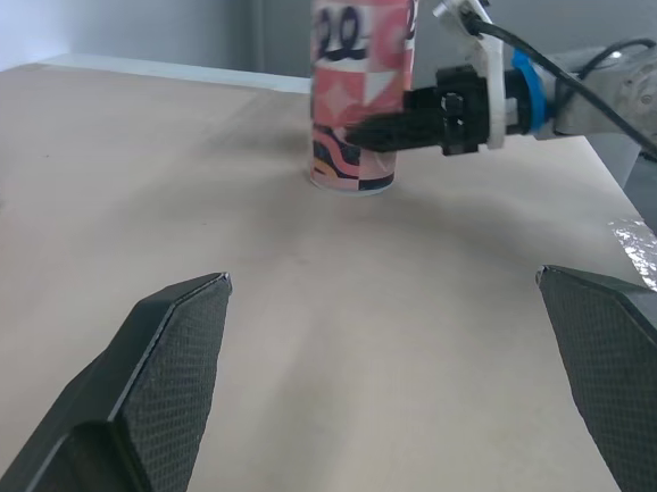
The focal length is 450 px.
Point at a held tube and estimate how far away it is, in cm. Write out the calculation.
Pixel: (362, 101)
Edges: (312, 94), (404, 95)
Apparent size = √((404 - 312)² + (95 - 94)²) = 92 px
Physical size ≈ 6.7 cm
Depth = focal length · physical size / apparent size = 450 · 6.7 / 92 = 32.8 cm
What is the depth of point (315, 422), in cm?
19.2
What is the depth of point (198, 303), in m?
0.082
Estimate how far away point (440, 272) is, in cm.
29.0
